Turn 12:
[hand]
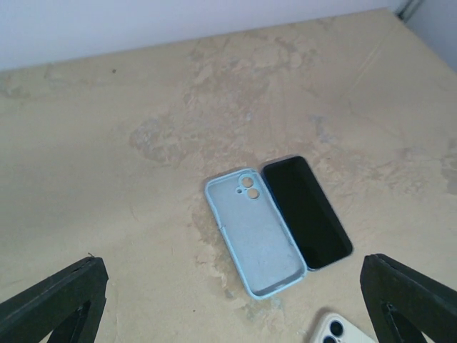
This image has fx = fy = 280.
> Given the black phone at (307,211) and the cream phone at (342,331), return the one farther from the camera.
The black phone.
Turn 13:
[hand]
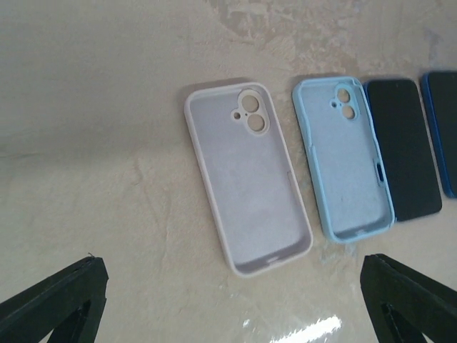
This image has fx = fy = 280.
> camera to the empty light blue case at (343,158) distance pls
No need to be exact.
10 inches.
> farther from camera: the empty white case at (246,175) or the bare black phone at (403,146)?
The bare black phone.
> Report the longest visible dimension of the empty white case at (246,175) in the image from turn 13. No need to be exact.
6 inches.
